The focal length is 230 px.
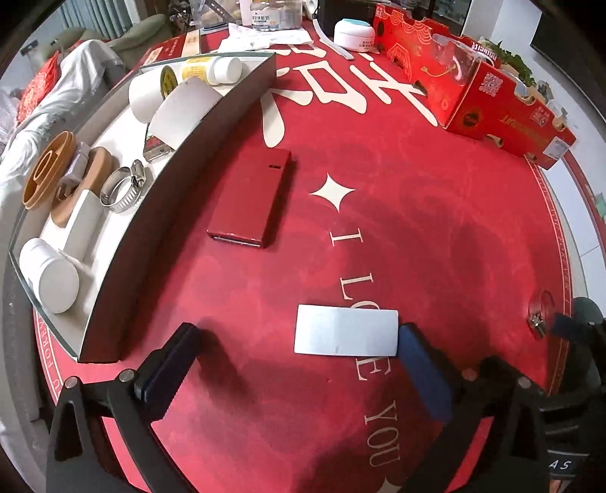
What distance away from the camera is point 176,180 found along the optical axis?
4.72 inches

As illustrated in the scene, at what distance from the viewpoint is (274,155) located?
137 mm

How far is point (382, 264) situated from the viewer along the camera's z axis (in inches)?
4.84

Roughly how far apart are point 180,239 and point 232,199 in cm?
4.0

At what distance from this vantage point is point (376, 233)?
12.9 centimetres

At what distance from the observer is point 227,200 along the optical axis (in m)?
0.126

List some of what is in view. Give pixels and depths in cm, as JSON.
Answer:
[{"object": "red case", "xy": [250, 197], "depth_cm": 12.6}, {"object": "long tray", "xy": [114, 288], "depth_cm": 9.3}, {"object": "red table mat", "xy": [417, 190], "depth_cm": 14.1}, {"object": "white flat block", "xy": [346, 335], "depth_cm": 10.7}]

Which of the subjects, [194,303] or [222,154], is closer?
[194,303]

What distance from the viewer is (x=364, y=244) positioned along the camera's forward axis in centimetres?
12.7

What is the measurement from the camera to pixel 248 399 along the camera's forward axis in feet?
0.326

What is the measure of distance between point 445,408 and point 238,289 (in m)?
0.108

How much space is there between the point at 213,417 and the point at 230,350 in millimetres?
40

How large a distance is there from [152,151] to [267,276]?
134 mm

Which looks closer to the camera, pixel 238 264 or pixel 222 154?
pixel 238 264

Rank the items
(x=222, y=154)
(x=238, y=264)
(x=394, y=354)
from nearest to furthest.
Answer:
1. (x=394, y=354)
2. (x=238, y=264)
3. (x=222, y=154)

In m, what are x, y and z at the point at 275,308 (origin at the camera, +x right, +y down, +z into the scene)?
(-0.011, 0.025, 0.115)

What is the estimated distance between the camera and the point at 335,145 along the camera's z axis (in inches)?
6.06

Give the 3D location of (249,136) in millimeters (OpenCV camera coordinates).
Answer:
(-37, -93, 158)
